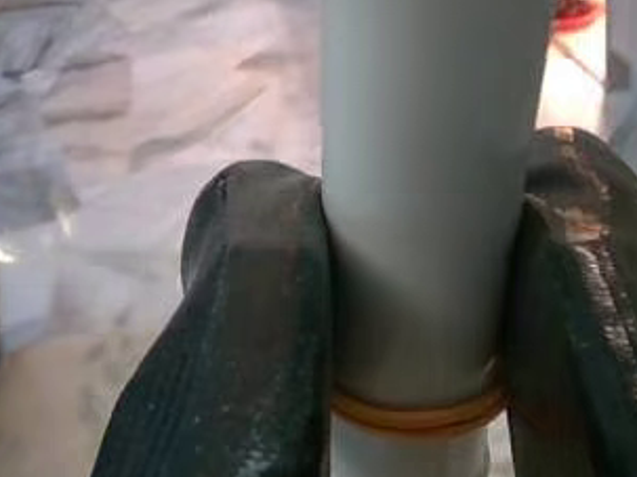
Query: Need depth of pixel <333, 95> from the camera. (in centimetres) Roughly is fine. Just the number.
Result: 8
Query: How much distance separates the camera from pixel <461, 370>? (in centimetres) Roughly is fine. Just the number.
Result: 9
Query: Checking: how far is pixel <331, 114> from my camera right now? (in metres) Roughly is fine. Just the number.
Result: 0.08
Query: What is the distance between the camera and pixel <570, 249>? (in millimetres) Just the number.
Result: 79
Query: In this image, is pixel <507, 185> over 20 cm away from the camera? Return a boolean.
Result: false
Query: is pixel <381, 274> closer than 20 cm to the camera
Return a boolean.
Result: true
